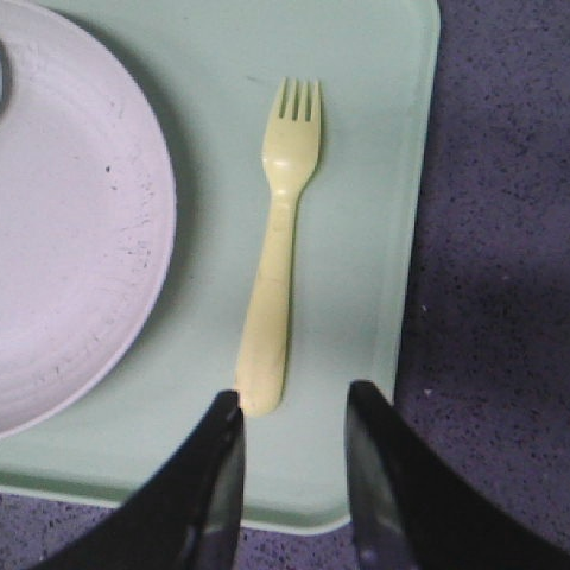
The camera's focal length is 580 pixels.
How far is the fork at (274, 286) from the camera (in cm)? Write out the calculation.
True size: about 15.7 cm
Edge pixels: (259, 414), (299, 80)
Apparent size = sqrt((299 - 259)^2 + (414 - 80)^2) = 336 px
Distance = focal length * true size / apparent size = 580 * 15.7 / 336 = 27.1 cm
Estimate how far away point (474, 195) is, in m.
0.277
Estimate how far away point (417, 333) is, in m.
0.271
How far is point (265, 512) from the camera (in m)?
0.257
